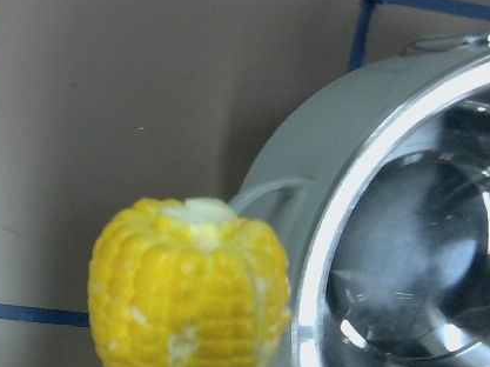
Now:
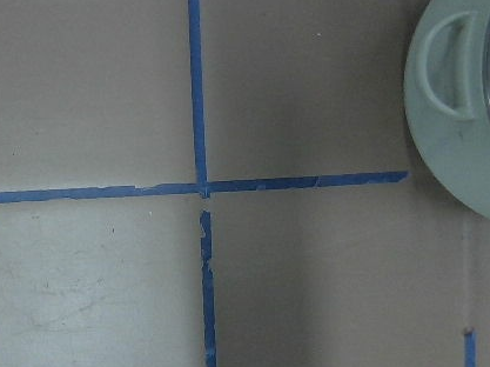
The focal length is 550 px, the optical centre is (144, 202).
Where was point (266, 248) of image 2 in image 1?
out of view
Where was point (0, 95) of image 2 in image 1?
out of view
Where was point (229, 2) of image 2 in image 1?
[18, 63]
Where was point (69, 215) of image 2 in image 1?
out of view
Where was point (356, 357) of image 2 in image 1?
out of view
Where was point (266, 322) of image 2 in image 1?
out of view
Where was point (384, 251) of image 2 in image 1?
out of view
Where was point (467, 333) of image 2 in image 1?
out of view
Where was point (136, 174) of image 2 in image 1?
out of view
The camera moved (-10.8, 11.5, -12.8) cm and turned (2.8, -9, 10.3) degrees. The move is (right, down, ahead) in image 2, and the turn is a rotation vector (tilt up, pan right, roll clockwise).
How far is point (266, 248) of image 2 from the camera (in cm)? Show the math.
Same point in image 1: out of view, so can't triangulate
Depth: about 49.8 cm
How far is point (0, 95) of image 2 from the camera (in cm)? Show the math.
Same point in image 1: out of view, so can't triangulate
Depth: about 48.9 cm
